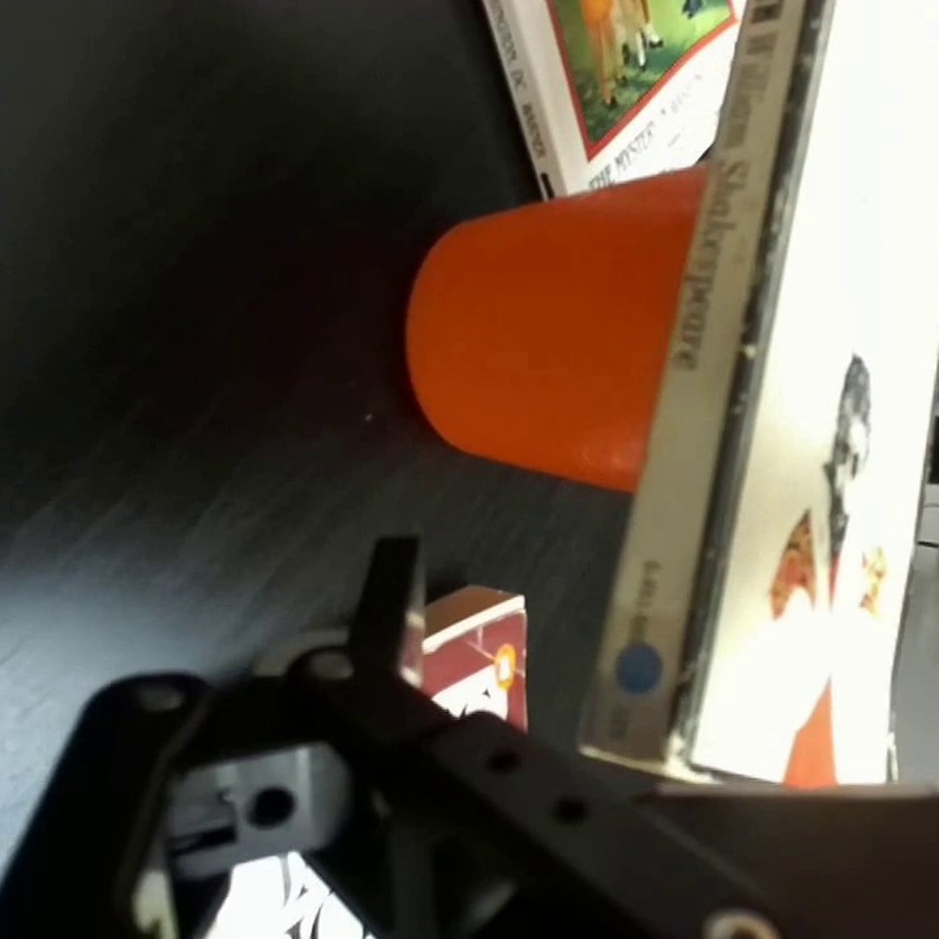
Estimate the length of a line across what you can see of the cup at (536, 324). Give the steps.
True size ≈ 6.0 cm
Edges: (506, 463), (564, 199)
Size in pixels = √((564 − 506)² + (463 − 199)²) = 270 px
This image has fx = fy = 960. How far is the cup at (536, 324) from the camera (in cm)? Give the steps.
Depth = focal length × true size / size in pixels = 960 × 6.0 / 270 = 21.3 cm
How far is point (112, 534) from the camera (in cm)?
16.2
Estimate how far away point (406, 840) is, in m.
0.096
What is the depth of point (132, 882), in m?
0.081
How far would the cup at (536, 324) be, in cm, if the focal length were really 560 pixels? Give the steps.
Depth = focal length × true size / size in pixels = 560 × 6.0 / 270 = 12.4 cm
